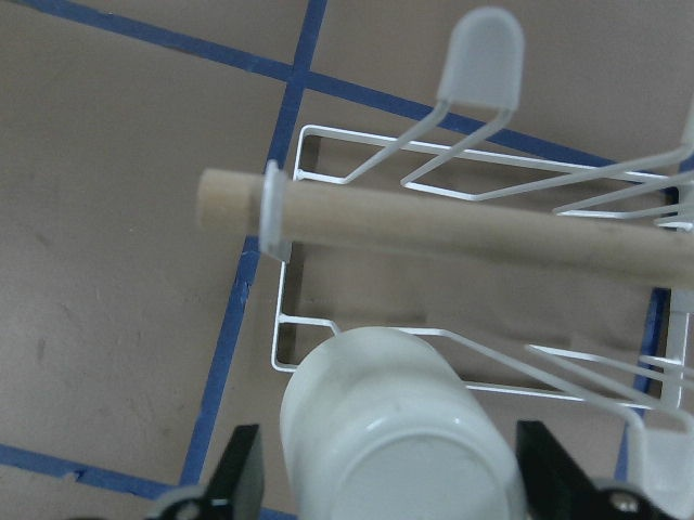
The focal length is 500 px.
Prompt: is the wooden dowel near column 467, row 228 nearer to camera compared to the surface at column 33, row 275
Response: Yes

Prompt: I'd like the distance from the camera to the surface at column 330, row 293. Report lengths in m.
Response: 0.274 m

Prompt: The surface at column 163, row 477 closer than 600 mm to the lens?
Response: Yes

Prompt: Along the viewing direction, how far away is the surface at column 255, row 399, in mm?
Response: 270 mm

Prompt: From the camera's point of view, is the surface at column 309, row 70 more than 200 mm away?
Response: Yes

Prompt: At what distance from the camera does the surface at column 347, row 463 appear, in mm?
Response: 121 mm

